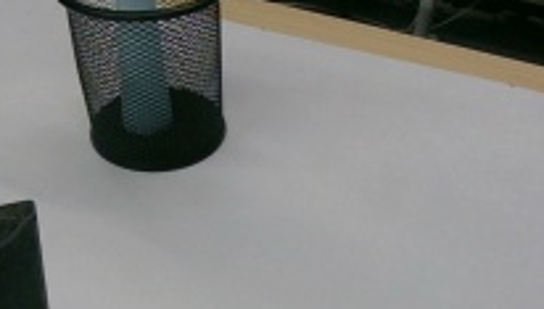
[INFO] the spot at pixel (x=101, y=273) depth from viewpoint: 26.9 centimetres
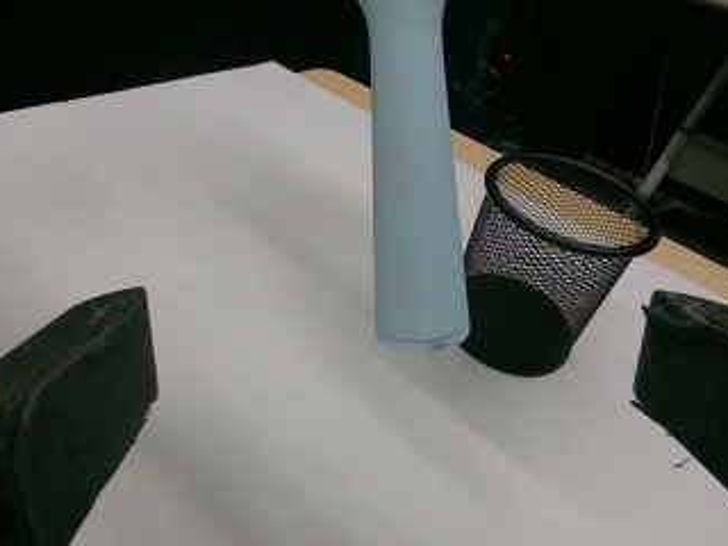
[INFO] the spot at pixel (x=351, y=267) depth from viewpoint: 33.2 centimetres
